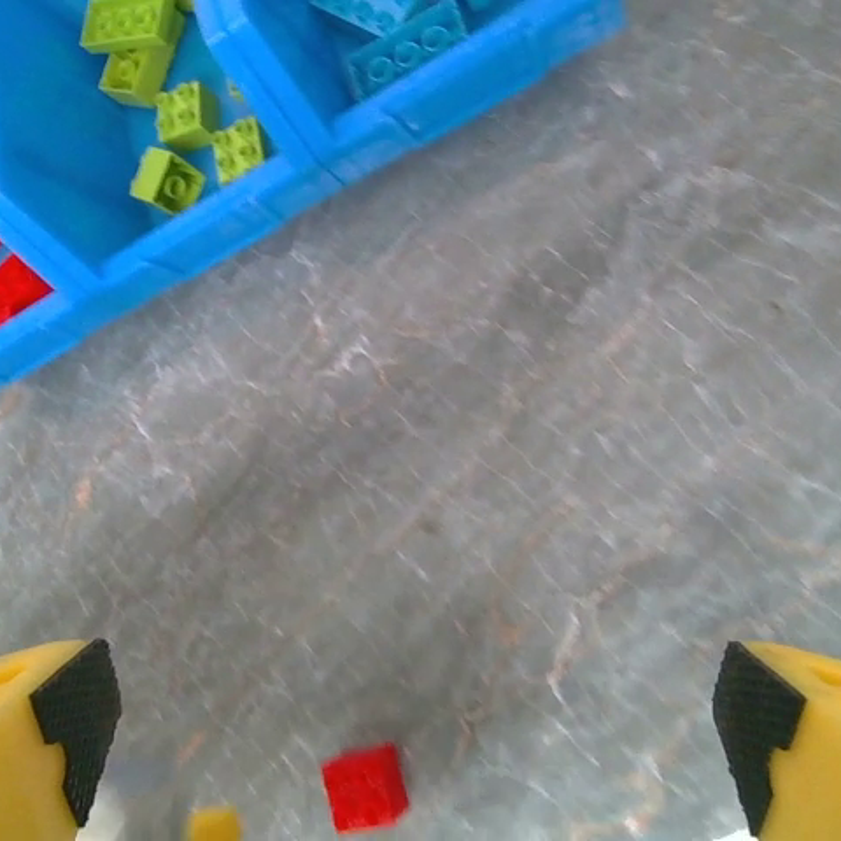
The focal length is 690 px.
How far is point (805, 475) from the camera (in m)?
0.281
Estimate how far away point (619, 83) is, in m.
0.333
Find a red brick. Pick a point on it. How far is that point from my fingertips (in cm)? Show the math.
Where the fingertips would meet: at (414, 672), depth ≈ 9.3 cm
Red brick: at (368, 785), depth ≈ 31.6 cm
Ahead = object depth - fingertip depth = 31.6 - 9.3 = 22.3 cm
Right of the fingertips ≈ -2.0 cm
Down from the fingertips ≈ 13.7 cm
Straight-line distance = √(ahead² + right² + down²) = √(22.3² + (-2.0)² + 13.7²) = 26.2 cm
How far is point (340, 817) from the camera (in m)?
0.319
